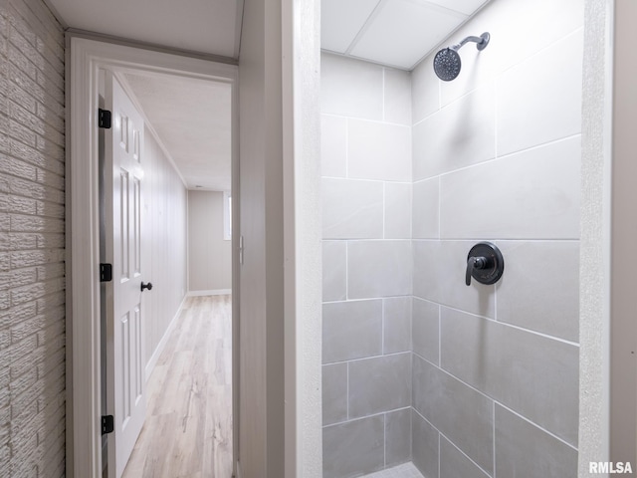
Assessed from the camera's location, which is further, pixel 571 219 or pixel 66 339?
pixel 66 339

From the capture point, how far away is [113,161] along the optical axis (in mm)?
1458

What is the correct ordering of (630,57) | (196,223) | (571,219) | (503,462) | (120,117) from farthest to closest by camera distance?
(196,223)
(120,117)
(503,462)
(571,219)
(630,57)

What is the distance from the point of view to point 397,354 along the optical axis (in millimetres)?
1482

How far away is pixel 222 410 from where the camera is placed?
2162mm

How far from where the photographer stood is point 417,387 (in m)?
1.47

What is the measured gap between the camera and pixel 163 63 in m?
1.42

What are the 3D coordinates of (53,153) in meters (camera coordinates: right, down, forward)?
(-1.11, -0.36, 1.21)

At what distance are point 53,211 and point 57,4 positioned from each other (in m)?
0.82

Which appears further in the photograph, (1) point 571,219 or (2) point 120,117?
(2) point 120,117

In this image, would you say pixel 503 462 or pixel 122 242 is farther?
pixel 122 242

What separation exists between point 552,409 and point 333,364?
81cm

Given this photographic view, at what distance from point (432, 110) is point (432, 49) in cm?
27

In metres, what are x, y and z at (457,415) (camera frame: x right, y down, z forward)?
(0.60, 0.76, 1.25)

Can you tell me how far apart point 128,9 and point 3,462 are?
1.69 meters

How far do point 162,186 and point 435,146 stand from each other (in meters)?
3.32

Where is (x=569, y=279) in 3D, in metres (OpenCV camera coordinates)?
(0.76, 0.12, 0.87)

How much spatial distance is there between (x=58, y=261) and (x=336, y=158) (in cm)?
131

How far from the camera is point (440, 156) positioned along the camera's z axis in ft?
4.38

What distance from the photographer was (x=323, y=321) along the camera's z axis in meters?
1.34

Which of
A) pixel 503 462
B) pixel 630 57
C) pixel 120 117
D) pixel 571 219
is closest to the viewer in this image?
pixel 630 57

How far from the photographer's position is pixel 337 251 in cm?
136

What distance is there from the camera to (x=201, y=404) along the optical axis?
2252 millimetres
